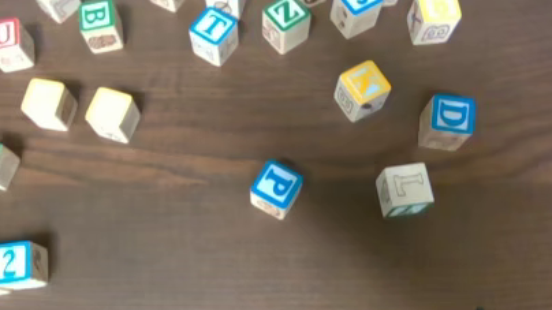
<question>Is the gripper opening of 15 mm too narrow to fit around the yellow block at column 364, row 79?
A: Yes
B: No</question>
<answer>A</answer>
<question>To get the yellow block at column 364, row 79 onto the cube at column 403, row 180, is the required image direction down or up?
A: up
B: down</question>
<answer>B</answer>
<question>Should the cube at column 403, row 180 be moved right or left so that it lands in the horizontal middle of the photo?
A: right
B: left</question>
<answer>B</answer>
